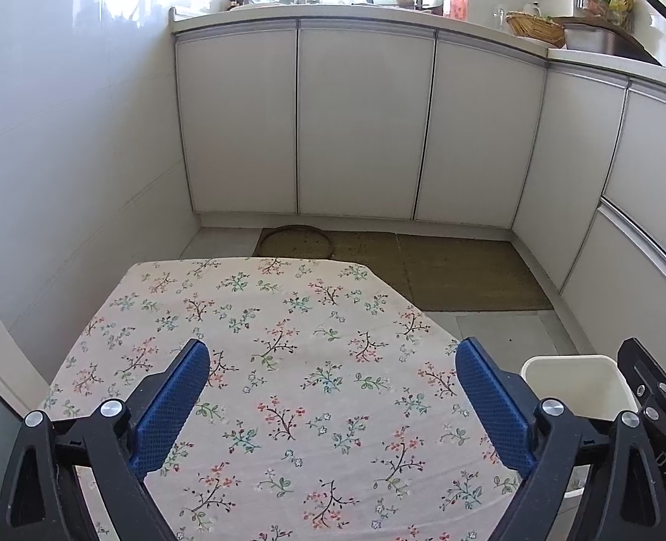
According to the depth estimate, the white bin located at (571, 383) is 0.39 m from the camera.
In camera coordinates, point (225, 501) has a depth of 0.24 m.
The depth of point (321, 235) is 1.13 m.
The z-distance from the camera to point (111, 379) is 0.34 m.
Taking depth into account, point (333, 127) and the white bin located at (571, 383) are 0.89 m apart.
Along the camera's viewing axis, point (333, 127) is 0.89 m out.
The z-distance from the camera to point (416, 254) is 1.06 m.
